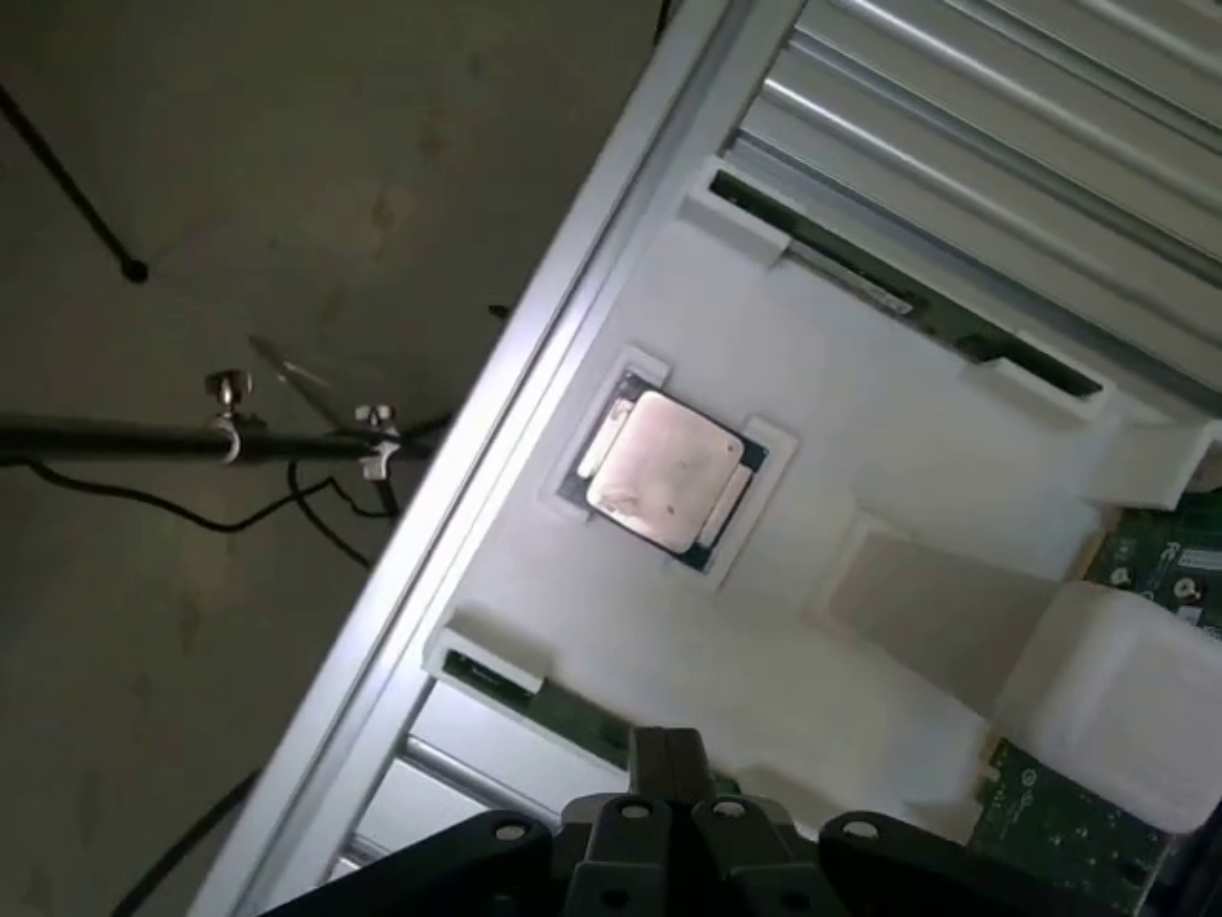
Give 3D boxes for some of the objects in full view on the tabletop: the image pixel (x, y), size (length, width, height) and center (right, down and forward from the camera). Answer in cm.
white plastic holder: [1005, 379], [3.6, 1.6, 2.9], [13.6, -2.4, 24.3] cm

